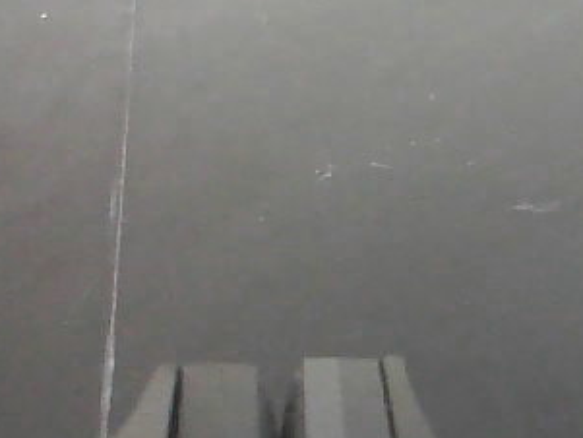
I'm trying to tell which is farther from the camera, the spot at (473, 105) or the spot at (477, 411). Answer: spot at (473, 105)
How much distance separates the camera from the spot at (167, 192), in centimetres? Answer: 37.3
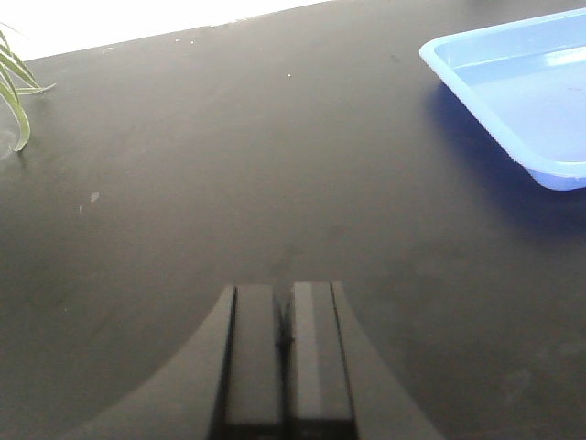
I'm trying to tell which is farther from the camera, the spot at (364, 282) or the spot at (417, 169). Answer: spot at (417, 169)
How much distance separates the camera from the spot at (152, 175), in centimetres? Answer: 42.0
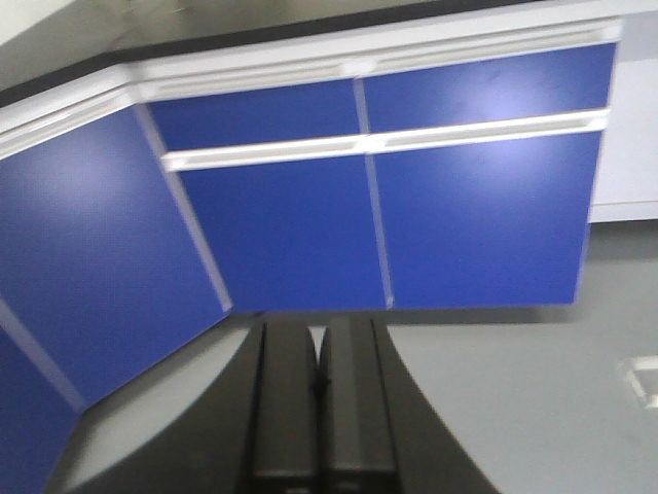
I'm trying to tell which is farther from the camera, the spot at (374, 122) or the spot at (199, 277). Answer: spot at (199, 277)
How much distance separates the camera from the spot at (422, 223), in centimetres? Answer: 99.1
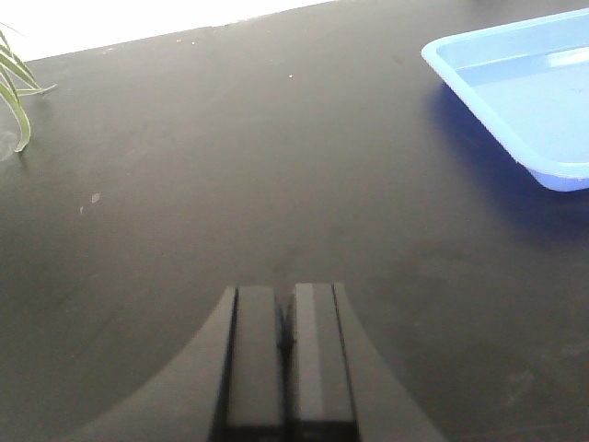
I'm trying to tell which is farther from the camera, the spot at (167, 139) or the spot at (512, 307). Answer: spot at (167, 139)
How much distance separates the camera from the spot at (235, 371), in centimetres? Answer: 8.4
